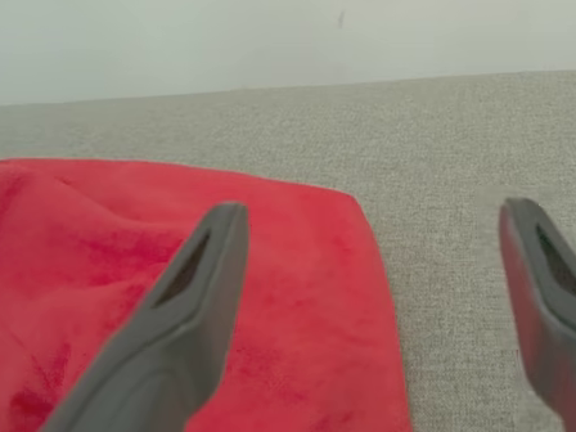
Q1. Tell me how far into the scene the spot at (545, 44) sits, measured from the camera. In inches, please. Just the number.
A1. 22.7

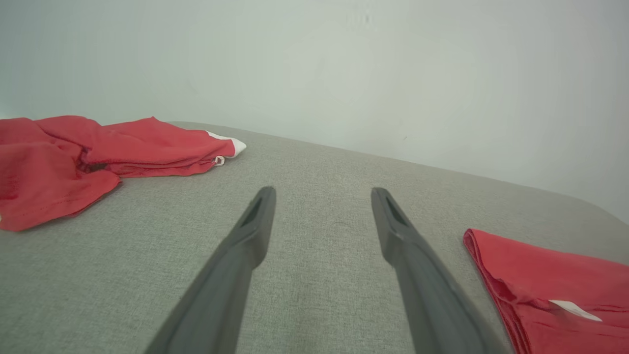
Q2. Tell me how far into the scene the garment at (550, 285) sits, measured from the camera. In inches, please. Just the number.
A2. 8.6

